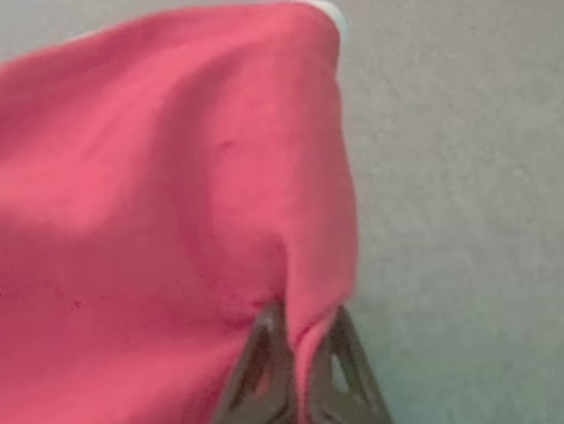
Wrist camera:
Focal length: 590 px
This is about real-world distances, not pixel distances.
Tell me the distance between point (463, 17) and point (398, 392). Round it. Approx. 22 cm.
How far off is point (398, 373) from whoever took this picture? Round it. Approx. 16 cm.
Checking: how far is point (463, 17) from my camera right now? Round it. Approx. 31 cm.
